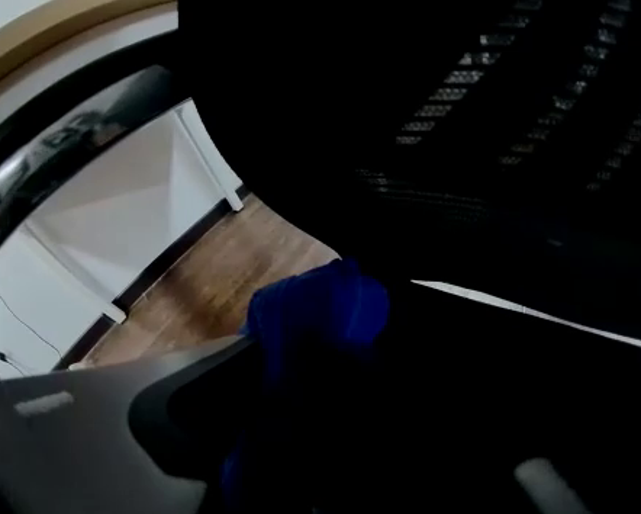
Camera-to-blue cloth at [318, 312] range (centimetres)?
11.9cm

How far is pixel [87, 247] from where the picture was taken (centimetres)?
69.8cm

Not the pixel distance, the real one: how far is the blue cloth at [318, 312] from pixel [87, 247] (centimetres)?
122.9cm

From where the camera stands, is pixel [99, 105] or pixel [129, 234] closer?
Pixel [99, 105]

